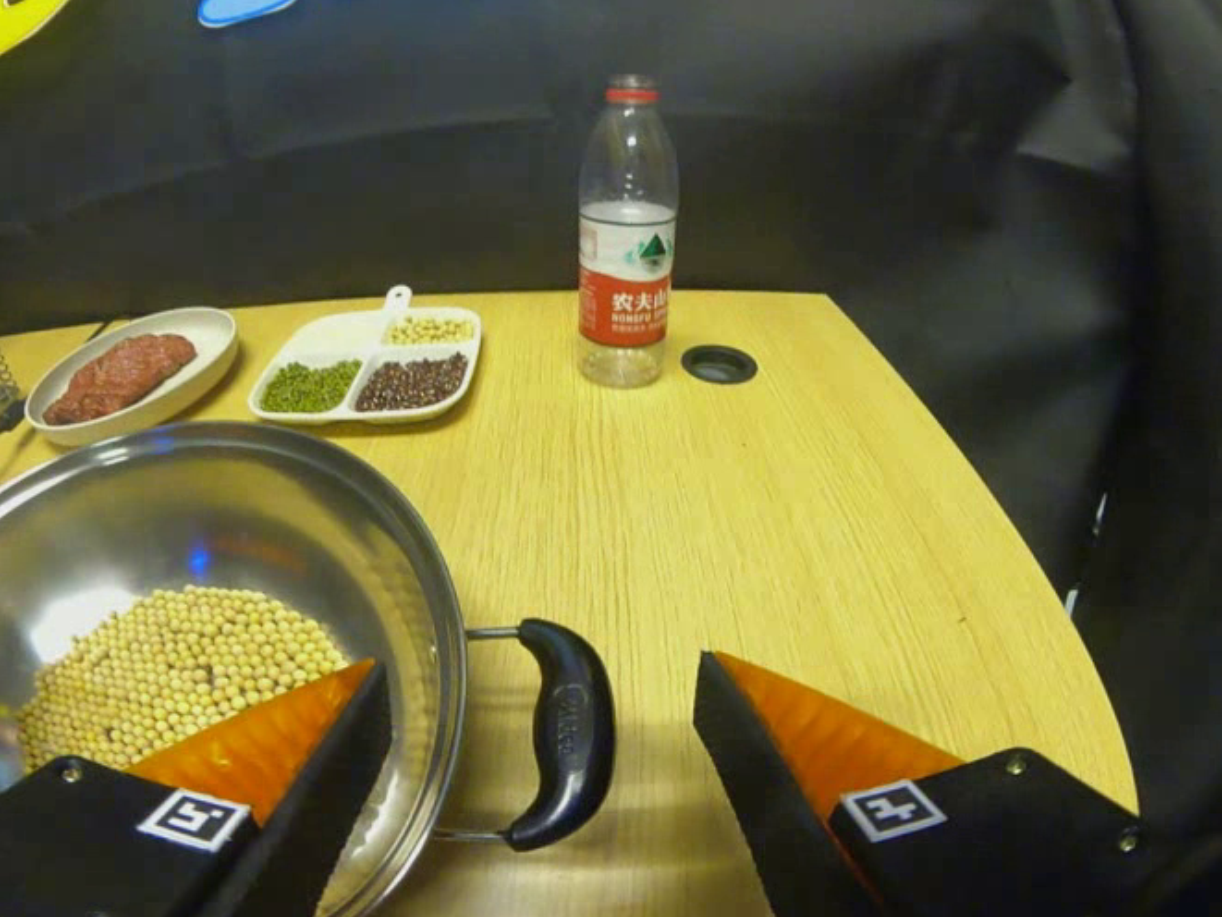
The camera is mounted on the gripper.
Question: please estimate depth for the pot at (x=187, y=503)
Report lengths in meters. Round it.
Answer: 0.25 meters

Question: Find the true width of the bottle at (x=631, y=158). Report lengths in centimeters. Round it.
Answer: 6 centimeters

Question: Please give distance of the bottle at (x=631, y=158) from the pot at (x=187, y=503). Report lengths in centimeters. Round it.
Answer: 32 centimeters

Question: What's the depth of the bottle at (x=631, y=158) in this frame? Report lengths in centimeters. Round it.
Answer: 31 centimeters

